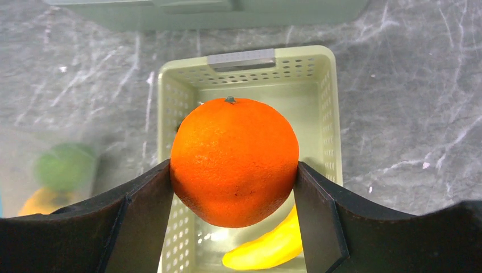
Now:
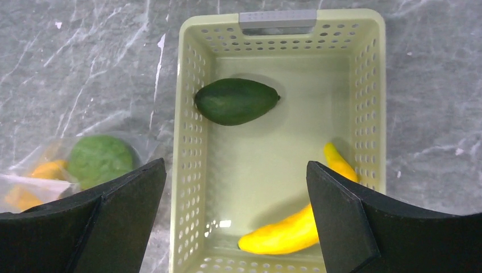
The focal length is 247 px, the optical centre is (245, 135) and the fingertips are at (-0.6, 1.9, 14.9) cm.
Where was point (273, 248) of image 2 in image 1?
[251, 264]
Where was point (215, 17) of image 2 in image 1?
[188, 61]
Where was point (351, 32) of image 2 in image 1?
[310, 64]
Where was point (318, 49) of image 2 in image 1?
[286, 77]
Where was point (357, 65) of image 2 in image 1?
[321, 91]
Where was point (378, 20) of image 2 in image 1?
[328, 54]
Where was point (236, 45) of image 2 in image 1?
[212, 80]
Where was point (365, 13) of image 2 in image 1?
[317, 50]
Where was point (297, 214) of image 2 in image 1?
[270, 233]
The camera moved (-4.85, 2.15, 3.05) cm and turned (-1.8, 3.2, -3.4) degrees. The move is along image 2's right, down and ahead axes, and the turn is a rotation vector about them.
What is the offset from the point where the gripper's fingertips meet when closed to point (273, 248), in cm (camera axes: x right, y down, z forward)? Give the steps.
Same point in image 1: (251, 264)
Lens distortion: small
Corrected for the turn = (251, 264) rotated by (1.8, -3.2, 3.4) degrees = (230, 254)
Parallax in x = 230 - 273 = -43 px
Pixels from centre = 230 - 245 = -15 px
Depth = (focal length * move right - pixels from centre * move ahead) / parallax = (247 * (-4.85) - (-15) * 3.05) / (-43) = (-1197.95 - (-45.75)) / (-43) = -1152.2 / (-43) = 26.8 cm
Right of the camera = (x - centre x) * depth / focal length = (273 - 245) * 26.8 / 247 = 3.0 cm
Down from the camera = (y - centre y) * depth / focal length = (248 - 135) * 26.8 / 247 = 12.3 cm
From the fingertips = (right, down, depth) - fingertips = (3.0, 12.3, 26.8) - (-0.6, 1.9, 14.9) = (3.6, 10.4, 11.9) cm
Between the fingers? no
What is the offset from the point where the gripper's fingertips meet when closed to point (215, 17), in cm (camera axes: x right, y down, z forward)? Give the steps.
Same point in image 1: (188, 61)
Lens distortion: small
Corrected for the turn = (188, 61) rotated by (1.8, -3.2, 3.4) degrees = (177, 48)
Parallax in x = 177 - 215 = -38 px
Pixels from centre = 177 - 245 = -68 px
Depth = (focal length * move right - pixels from centre * move ahead) / parallax = (247 * (-4.85) - (-68) * 3.05) / (-38) = (-1197.95 - (-207.4)) / (-38) = -990.55 / (-38) = 26.1 cm
Right of the camera = (x - centre x) * depth / focal length = (215 - 245) * 26.1 / 247 = -3.2 cm
Down from the camera = (y - centre y) * depth / focal length = (17 - 135) * 26.1 / 247 = -12.5 cm
From the fingertips = (right, down, depth) - fingertips = (-3.2, -12.5, 26.1) - (-0.6, 1.9, 14.9) = (-2.6, -14.4, 11.2) cm
Between the fingers? no
